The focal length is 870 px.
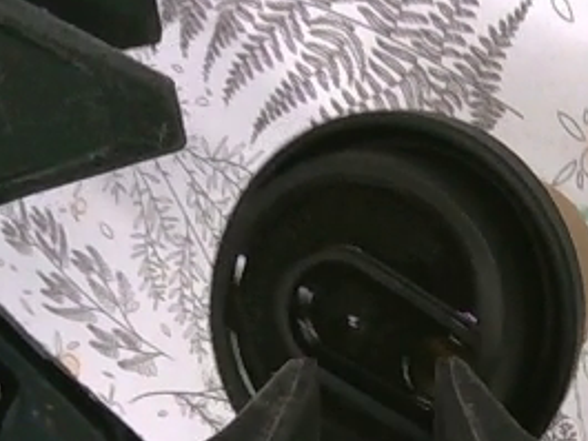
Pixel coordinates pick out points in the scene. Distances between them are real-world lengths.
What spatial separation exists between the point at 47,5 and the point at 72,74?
7.9 centimetres

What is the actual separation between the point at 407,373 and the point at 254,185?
0.185 feet

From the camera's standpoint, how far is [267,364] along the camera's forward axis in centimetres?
19.1

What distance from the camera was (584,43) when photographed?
0.836ft

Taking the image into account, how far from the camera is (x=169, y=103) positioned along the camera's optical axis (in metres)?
0.143

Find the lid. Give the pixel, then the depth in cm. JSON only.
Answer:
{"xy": [515, 249], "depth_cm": 16.7}

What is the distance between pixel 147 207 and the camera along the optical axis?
0.344 m

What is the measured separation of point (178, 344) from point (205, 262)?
0.115ft

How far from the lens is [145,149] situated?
14.4cm

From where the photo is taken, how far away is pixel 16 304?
0.383 m

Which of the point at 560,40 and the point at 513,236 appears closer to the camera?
the point at 513,236

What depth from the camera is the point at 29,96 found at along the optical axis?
0.445 feet

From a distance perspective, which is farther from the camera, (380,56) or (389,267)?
(380,56)

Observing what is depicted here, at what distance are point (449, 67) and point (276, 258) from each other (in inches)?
4.59

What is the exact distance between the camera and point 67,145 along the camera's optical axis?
0.457 feet

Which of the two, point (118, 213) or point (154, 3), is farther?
point (118, 213)

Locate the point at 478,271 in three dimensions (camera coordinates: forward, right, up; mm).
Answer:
(164, 35, -10)

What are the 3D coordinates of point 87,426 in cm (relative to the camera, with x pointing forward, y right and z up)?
(37.0, -8.6, -8.7)
